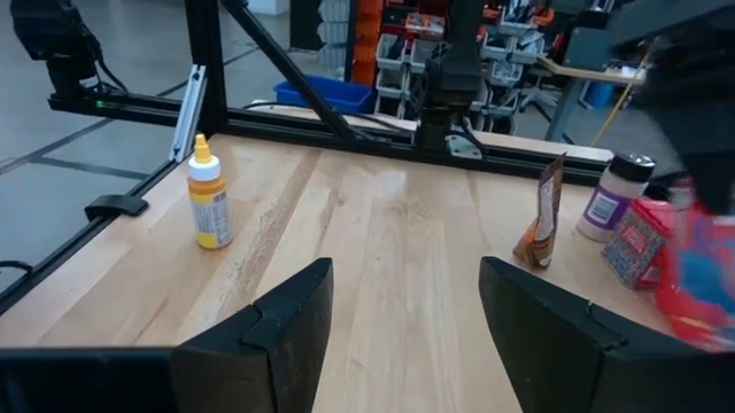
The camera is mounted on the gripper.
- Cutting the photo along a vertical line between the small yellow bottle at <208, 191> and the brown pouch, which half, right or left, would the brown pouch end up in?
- right
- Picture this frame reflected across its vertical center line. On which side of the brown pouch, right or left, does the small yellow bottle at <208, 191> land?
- right
